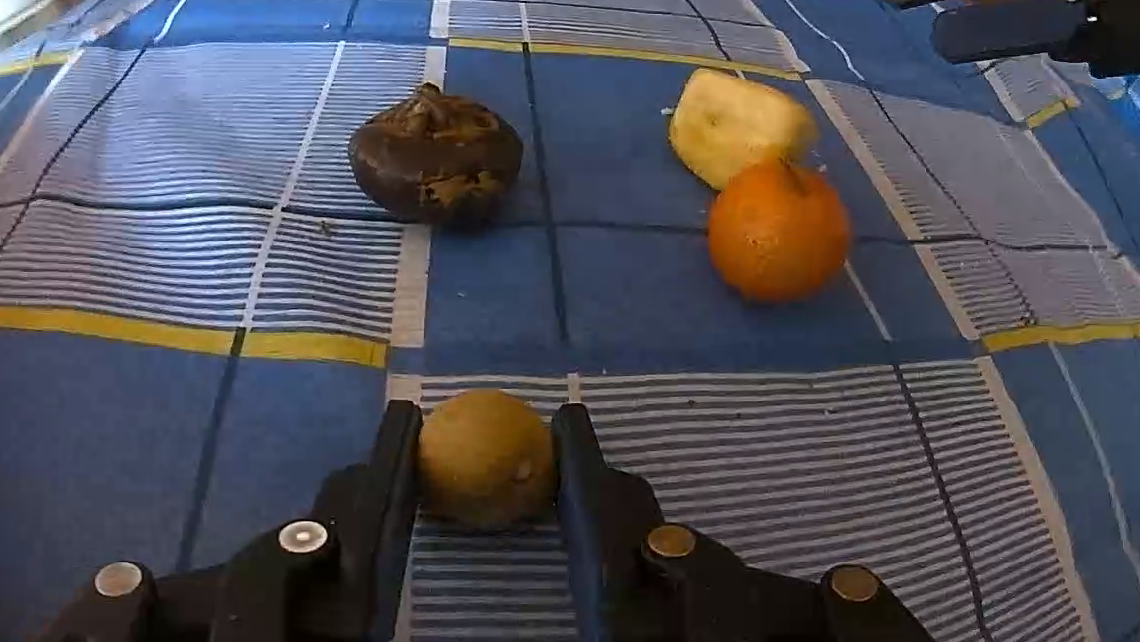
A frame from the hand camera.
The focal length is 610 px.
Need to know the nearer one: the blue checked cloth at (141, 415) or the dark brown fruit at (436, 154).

the blue checked cloth

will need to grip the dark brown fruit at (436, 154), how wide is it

around 4.6cm

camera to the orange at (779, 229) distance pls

around 13.7cm

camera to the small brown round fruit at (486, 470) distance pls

around 10.0cm

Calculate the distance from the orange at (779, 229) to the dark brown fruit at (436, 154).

around 8.9cm

